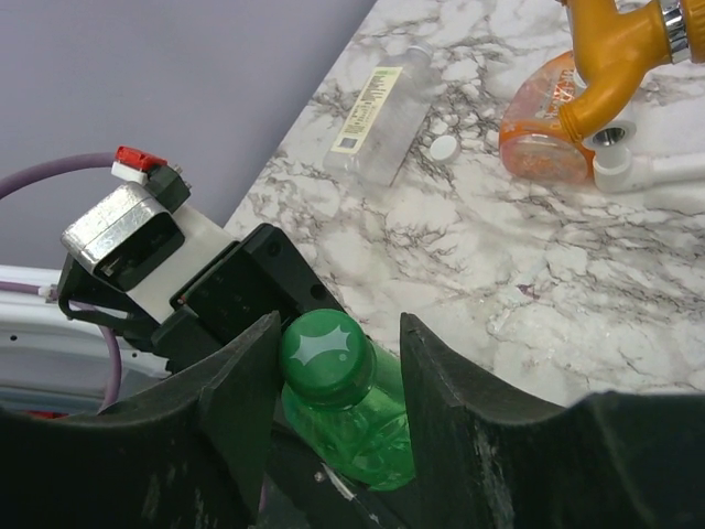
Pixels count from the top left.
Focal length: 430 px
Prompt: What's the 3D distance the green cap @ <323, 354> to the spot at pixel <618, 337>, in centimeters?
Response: Approx. 38.0 cm

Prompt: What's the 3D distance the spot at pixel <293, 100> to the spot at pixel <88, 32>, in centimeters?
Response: Approx. 34.5 cm

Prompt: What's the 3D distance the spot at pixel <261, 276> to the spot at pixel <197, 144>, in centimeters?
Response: Approx. 58.8 cm

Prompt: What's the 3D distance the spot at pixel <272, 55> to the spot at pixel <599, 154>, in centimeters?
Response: Approx. 57.6 cm

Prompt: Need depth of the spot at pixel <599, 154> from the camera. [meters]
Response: Approx. 0.407 m

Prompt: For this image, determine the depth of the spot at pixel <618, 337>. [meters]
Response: Approx. 0.407 m

